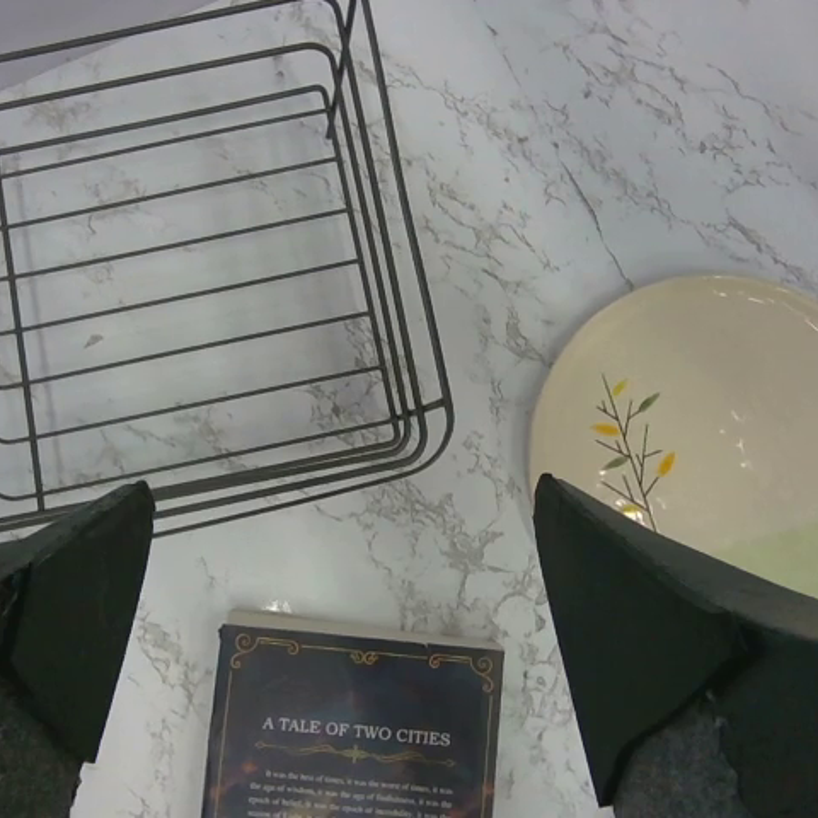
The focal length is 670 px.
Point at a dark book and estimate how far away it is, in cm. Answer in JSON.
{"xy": [339, 720], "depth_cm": 33.5}
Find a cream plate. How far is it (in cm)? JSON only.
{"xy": [709, 408], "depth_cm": 37.2}
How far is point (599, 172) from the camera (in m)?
0.394
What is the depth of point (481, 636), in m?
0.361
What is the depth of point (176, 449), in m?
0.377
